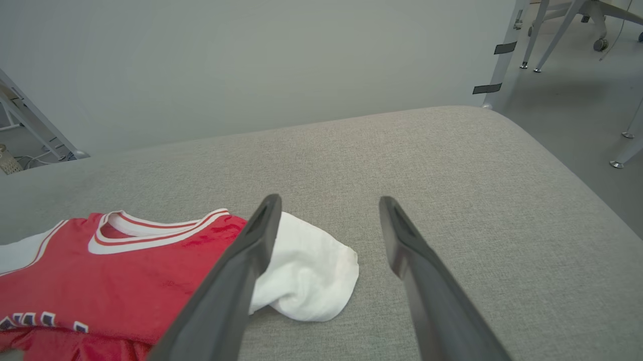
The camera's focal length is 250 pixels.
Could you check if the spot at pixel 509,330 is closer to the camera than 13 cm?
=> No
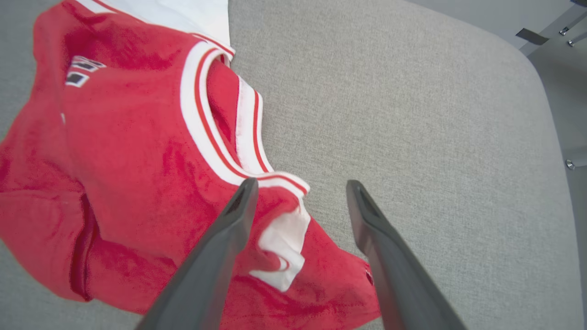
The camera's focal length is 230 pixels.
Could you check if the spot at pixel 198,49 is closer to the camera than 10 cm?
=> No
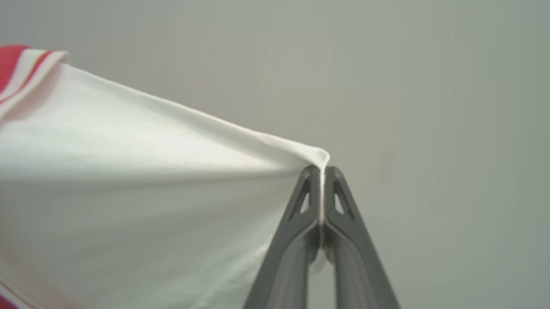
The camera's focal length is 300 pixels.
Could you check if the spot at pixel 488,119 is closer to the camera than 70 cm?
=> Yes
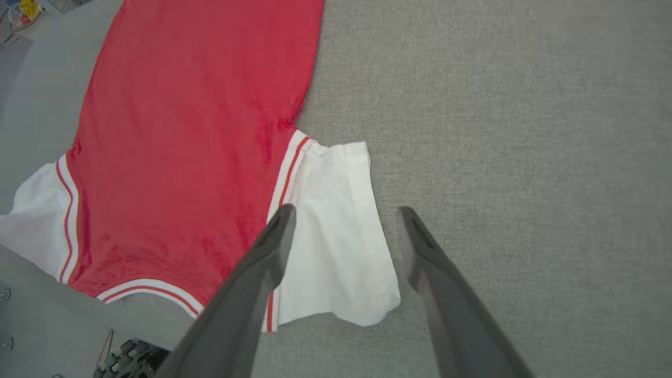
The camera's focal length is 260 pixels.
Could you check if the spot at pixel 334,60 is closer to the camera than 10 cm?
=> No
